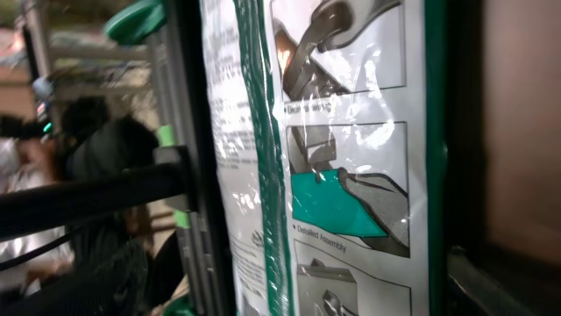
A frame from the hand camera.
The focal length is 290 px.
- farther from lens, point [16, 45] or point [486, 241]: point [16, 45]
- distance from camera to point [154, 28]: 19 centimeters
- point [154, 28]–point [486, 241] distance: 21 centimeters
- closer to camera (point [88, 161] vs point [448, 48]): point [448, 48]
- point [152, 184] z distance from camera: 19 centimeters
